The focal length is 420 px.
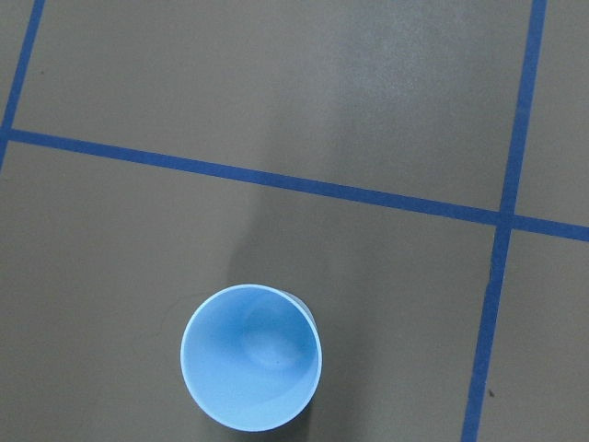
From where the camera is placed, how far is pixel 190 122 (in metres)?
0.333

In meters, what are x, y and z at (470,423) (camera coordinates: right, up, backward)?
(0.119, -0.137, -0.285)

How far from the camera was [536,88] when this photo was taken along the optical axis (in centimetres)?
30.1

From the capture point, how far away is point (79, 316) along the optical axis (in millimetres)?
330

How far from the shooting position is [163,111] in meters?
0.337

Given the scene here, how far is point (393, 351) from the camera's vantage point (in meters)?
0.296

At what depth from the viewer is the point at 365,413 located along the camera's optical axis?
0.295 meters

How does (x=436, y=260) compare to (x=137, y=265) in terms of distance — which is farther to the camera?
(x=137, y=265)

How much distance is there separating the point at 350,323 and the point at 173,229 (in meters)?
0.150

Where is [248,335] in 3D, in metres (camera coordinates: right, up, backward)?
(-0.033, -0.084, -0.308)

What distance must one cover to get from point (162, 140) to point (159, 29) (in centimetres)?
9.3

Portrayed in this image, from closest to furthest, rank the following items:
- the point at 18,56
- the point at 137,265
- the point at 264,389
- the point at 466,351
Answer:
the point at 264,389, the point at 466,351, the point at 137,265, the point at 18,56

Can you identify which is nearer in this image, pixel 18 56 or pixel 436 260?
pixel 436 260

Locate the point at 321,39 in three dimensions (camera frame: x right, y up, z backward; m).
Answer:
(0.021, 0.138, -0.325)

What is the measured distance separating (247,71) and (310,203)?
0.116 meters

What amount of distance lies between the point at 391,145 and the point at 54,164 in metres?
0.268

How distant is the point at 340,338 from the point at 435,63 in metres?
0.211

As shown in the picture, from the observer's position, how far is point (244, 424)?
22.5 centimetres

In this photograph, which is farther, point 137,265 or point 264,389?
point 137,265

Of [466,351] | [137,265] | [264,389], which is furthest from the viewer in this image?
[137,265]

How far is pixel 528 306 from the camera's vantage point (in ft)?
0.944

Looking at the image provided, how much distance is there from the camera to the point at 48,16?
0.360 m

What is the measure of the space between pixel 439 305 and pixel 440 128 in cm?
12.6
